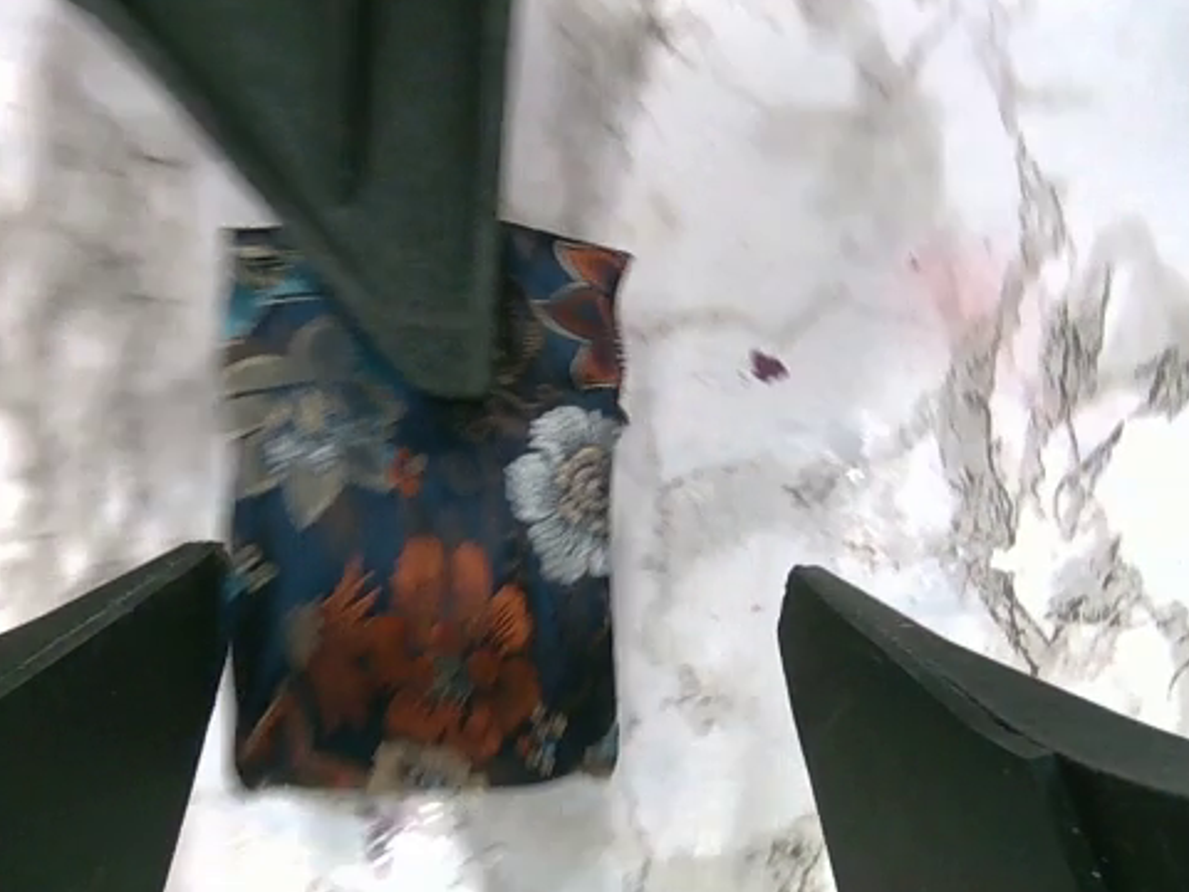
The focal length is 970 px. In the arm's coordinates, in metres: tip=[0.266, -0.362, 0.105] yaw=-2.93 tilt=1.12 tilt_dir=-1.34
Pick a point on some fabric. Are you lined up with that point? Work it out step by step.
Fabric: at (419, 538)
Going straight down, the gripper lands at: (487, 592)
Offset right in the picture ≈ -0.009 m
Offset up in the picture ≈ 0.006 m
Picture right, in the arm's axes = (cos(yaw), sin(yaw)) = (cos(-2.93), sin(-2.93)) = (-0.978, -0.210)
Picture up, in the arm's axes = (-sin(yaw), cos(yaw)) = (0.210, -0.978)
Move = offset right × picture right + offset up × picture up = -0.009 × (-0.978, -0.210) + 0.006 × (0.210, -0.978) = (0.010, -0.004) m
Goal = tip + move = (0.266, -0.362) + (0.010, -0.004) = (0.276, -0.366) m
Length of the move = √(0.010² + (-0.004)²) = 0.011 m
Lined up (within 0.02 m)? 0.011 < 0.02, so yes
